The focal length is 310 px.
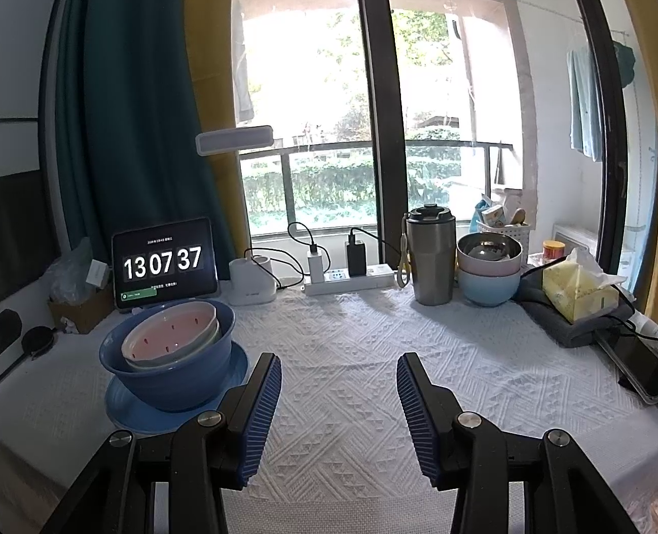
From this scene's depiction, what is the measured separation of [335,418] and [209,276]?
0.447 m

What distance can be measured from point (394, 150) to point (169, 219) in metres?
0.561

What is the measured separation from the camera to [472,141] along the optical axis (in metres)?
2.061

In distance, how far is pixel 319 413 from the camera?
31.2cm

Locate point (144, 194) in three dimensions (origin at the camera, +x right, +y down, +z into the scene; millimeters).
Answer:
(-431, -172, 622)

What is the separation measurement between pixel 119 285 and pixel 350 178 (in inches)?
70.63

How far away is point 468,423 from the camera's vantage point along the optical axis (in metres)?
0.070

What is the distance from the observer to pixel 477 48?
1720 millimetres

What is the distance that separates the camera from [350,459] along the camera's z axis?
0.814 feet

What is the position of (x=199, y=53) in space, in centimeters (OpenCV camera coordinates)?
(-27.7, -45.5, 50.8)

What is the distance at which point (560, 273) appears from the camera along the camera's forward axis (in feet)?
1.313

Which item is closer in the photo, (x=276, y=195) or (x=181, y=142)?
(x=181, y=142)

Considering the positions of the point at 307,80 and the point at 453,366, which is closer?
the point at 453,366

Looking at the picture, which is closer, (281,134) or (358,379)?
(358,379)

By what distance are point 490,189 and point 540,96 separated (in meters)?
0.909

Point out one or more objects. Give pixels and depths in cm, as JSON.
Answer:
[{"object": "black lid", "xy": [431, 215], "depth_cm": 50.5}, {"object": "white desk lamp", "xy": [251, 283], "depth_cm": 63.2}, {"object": "white woven tablecloth", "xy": [342, 352], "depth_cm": 42.6}, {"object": "yellow tissue pack", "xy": [578, 289], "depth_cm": 34.5}]

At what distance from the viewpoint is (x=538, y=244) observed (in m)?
2.106

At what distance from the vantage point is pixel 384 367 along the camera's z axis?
0.381 metres
